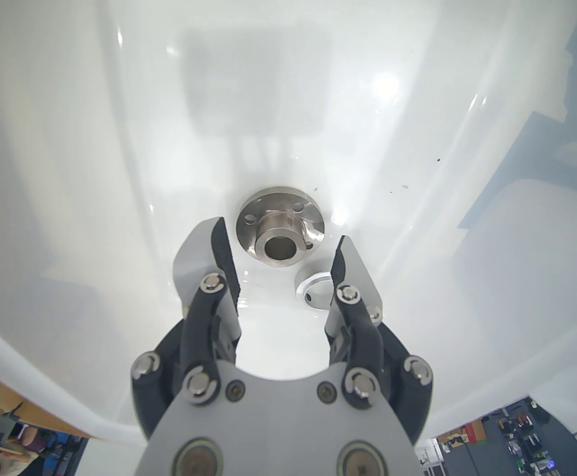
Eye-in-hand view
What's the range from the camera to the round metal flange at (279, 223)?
approximately 12.1 cm

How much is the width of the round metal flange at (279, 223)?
approximately 5.2 cm

